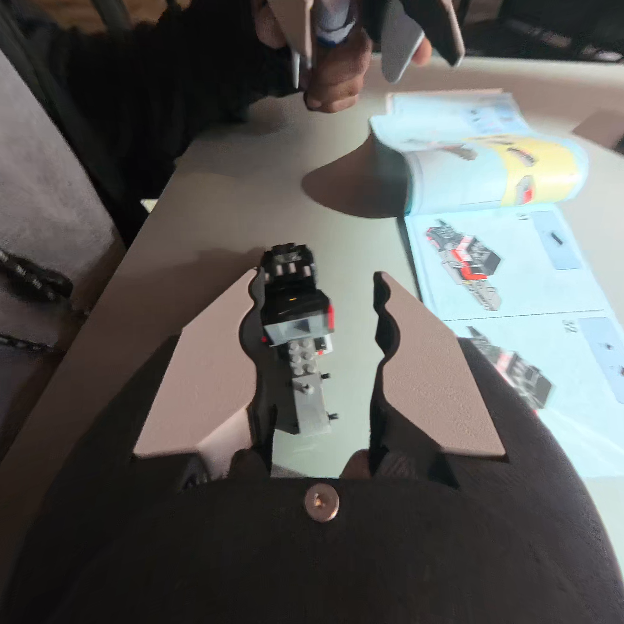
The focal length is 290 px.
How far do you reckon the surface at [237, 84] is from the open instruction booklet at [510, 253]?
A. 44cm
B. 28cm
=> B
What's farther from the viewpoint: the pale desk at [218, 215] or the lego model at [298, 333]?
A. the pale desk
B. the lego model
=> A
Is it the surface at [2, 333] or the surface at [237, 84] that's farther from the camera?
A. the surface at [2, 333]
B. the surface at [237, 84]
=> B
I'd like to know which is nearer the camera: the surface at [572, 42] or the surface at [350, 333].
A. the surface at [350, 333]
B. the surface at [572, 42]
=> A
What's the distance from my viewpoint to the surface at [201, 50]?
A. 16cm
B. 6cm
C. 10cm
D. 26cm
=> D
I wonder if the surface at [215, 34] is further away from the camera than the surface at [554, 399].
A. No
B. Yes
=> B
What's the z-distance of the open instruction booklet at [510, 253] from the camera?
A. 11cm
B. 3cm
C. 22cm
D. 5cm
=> C
